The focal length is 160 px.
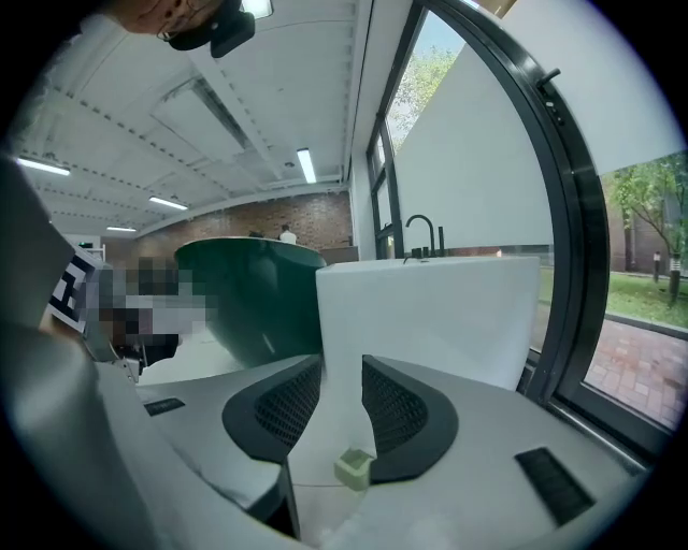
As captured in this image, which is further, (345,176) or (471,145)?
(345,176)

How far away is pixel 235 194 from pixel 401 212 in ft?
20.959

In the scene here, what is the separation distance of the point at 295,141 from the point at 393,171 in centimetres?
282.4

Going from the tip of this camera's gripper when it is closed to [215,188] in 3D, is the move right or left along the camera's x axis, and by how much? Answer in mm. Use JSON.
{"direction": "left", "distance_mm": 4653}

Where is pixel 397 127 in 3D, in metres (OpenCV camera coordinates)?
(0.794, -2.171, 1.847)

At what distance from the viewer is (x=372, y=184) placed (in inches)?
139.35

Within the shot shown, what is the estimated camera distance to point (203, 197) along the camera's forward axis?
4.870 meters

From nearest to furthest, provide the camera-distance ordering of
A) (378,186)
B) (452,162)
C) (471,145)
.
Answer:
(471,145) < (452,162) < (378,186)

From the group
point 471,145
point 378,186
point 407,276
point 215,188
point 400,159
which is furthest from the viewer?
point 215,188

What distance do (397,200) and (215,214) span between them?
22.887ft

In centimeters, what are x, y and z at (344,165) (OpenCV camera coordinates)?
(3.0, -329.9, 442.0)

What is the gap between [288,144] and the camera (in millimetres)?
3362

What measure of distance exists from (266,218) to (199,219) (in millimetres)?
3347

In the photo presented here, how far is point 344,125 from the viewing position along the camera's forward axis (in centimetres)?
290.8

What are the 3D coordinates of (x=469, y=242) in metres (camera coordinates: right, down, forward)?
(0.944, -0.237, 1.028)

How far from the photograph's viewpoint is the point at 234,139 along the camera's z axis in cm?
236.2

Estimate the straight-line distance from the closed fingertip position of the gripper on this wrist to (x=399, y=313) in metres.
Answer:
0.365

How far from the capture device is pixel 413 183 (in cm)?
175.1

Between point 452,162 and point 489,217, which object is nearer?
point 489,217

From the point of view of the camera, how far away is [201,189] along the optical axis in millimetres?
4333

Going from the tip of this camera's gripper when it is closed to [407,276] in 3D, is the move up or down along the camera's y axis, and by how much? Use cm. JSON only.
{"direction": "up", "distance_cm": 4.5}

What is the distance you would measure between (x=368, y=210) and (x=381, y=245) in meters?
0.911

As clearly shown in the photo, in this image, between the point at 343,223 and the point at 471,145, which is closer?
the point at 471,145

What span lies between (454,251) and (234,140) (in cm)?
424.6

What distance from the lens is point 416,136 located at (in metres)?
1.459

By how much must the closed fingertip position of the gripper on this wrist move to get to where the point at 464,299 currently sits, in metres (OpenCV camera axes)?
(0.357, 0.021, 0.294)

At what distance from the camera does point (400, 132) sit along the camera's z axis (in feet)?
5.911
